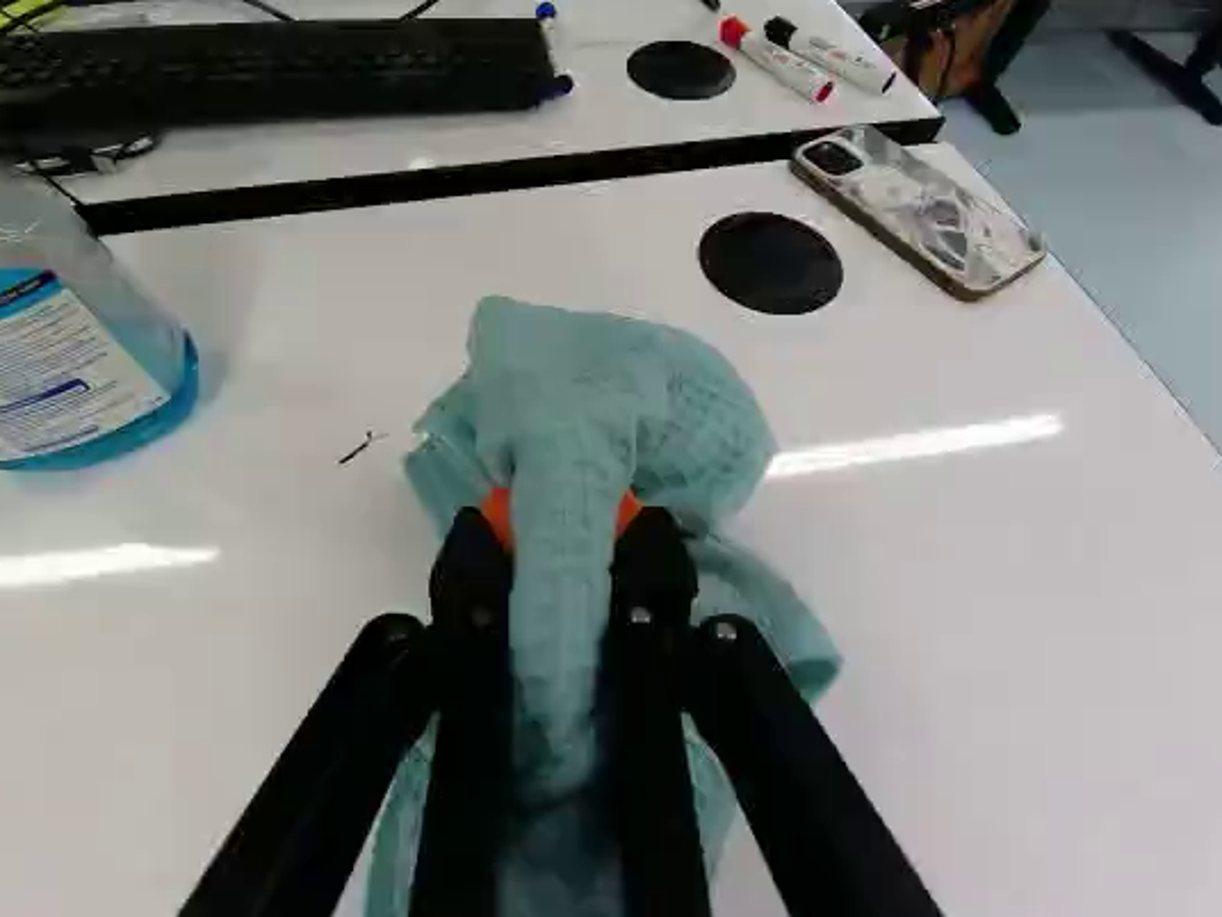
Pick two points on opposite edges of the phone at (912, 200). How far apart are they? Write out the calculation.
Physical size ≈ 15.9 cm
Opposite edges: (827, 137), (1015, 278)
Size in the image = √((1015 − 827)² + (278 − 137)²) = 235 px
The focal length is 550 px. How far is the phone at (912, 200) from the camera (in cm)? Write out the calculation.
Depth = focal length × physical size / size in the image = 550 × 15.9 / 235 = 37.2 cm
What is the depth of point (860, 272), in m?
0.344
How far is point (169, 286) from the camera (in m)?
0.329
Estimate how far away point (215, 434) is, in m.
0.275
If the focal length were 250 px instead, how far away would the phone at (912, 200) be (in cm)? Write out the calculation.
Depth = focal length × physical size / size in the image = 250 × 15.9 / 235 = 16.9 cm
